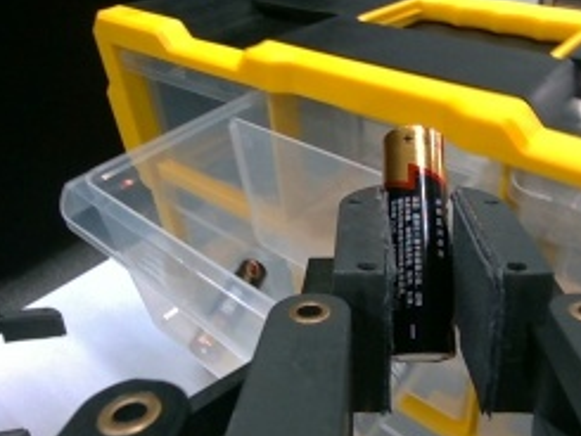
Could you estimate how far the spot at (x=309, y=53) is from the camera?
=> 22 cm
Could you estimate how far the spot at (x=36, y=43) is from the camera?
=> 119 cm
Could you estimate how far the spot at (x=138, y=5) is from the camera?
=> 31 cm
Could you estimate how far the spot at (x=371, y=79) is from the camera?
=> 19 cm
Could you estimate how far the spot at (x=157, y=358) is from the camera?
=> 51 cm
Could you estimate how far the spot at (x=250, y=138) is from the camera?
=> 23 cm
